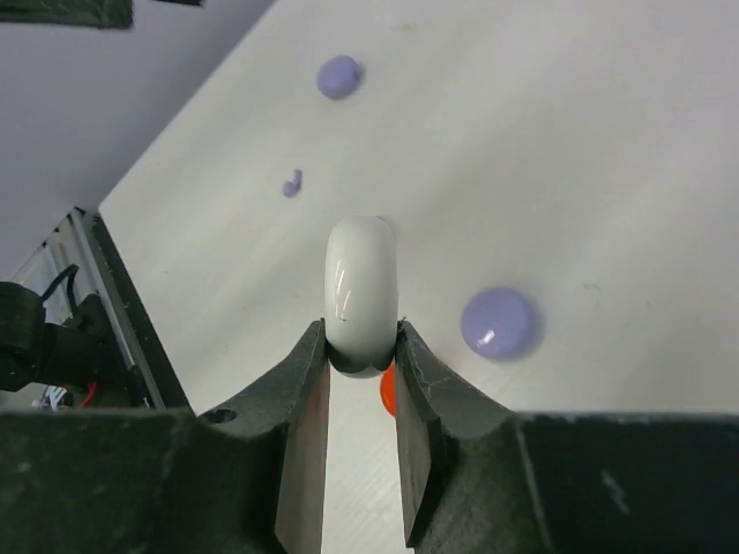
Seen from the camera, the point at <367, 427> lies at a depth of thirty-three centimetres.
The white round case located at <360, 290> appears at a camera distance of twelve centimetres.
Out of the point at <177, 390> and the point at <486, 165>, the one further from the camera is the point at <177, 390>.
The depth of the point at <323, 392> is eleven centimetres.
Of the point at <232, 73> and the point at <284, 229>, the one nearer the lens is the point at <284, 229>.
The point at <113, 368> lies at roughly forty-nine centimetres from the camera.
